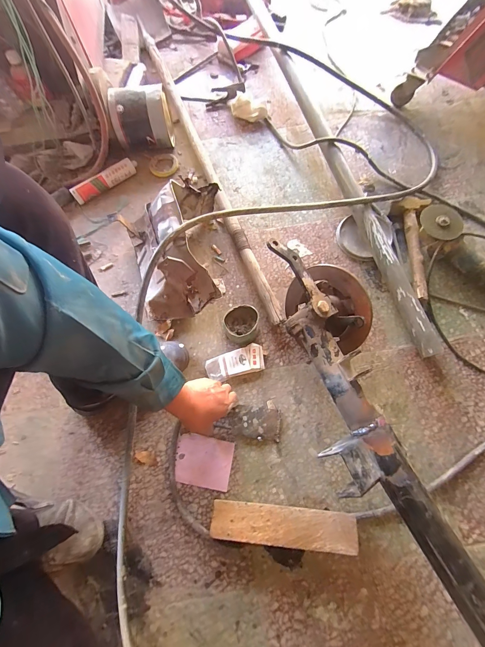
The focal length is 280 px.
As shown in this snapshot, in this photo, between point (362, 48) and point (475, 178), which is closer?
point (475, 178)

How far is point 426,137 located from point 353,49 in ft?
2.279

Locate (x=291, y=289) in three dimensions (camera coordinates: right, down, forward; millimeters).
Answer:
(115, -80, 661)

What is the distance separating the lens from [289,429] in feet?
2.045

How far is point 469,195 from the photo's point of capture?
83.9cm

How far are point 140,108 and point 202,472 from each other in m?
0.994

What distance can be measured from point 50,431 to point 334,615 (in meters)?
0.690

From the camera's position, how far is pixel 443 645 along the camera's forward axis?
0.496 meters

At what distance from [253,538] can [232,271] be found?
1.959 feet

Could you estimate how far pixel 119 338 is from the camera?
317 millimetres

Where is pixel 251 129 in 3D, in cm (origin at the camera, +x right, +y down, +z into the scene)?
(3.2, -67.3, 96.8)

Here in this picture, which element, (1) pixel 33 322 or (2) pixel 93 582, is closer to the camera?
(1) pixel 33 322

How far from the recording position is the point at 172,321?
28.06 inches

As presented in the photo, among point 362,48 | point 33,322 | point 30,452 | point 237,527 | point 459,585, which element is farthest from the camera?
point 362,48

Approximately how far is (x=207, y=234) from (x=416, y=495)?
0.749 meters

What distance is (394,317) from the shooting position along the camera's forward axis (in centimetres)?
71.1

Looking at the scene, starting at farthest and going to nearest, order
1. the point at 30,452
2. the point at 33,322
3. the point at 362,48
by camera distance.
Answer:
1. the point at 362,48
2. the point at 30,452
3. the point at 33,322

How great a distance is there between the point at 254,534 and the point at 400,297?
1.984ft

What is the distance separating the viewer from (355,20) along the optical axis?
1.213 meters

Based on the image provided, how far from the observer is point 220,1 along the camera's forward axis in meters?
1.238

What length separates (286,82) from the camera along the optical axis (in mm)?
1034

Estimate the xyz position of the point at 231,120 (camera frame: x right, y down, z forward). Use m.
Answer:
(-0.038, -0.718, 0.985)

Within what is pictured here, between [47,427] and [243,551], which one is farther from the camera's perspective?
[47,427]
